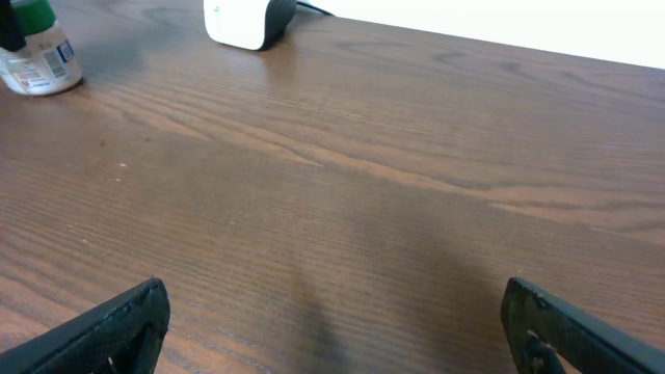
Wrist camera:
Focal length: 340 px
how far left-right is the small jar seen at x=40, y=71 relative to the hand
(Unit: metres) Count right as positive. -0.294
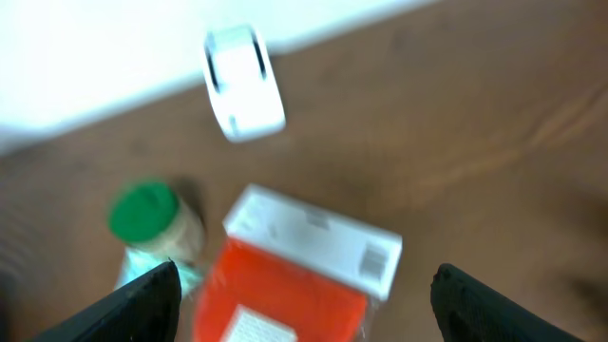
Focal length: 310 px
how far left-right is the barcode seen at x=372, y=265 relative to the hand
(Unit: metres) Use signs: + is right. 0.071
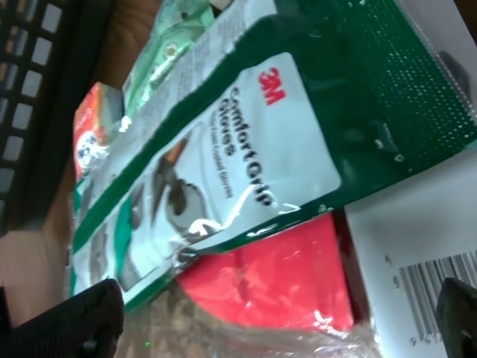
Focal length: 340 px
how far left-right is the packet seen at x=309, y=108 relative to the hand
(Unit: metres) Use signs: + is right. 0.012
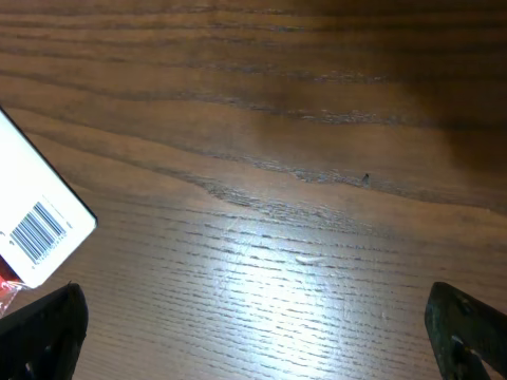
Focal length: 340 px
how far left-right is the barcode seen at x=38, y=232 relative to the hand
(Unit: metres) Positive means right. -0.125
